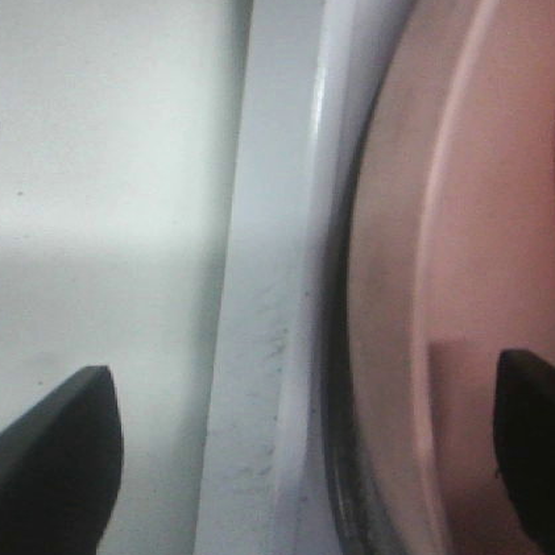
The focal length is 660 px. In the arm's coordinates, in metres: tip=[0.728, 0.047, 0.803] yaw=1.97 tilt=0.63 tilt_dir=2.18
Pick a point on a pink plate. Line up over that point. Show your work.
Pink plate: pixel (468, 269)
Spot straight below the gripper: (298, 404)
Offset right in the picture ≈ 0.052 m
Offset up in the picture ≈ 0.016 m
Picture right, in the arm's axes = (cos(yaw), sin(yaw)) = (cos(1.97), sin(1.97)) = (-0.389, 0.921)
Picture up, in the arm's axes = (-sin(yaw), cos(yaw)) = (-0.921, -0.389)
Move = offset right × picture right + offset up × picture up = 0.052 × (-0.389, 0.921) + 0.016 × (-0.921, -0.389) = (-0.035, 0.042) m
Goal = tip + move = (0.728, 0.047) + (-0.035, 0.042) = (0.693, 0.089) m
Length of the move = √((-0.035)² + 0.042²) = 0.055 m
Lined up before the move (within 0.02 m)? 0.055 ≥ 0.02, so no
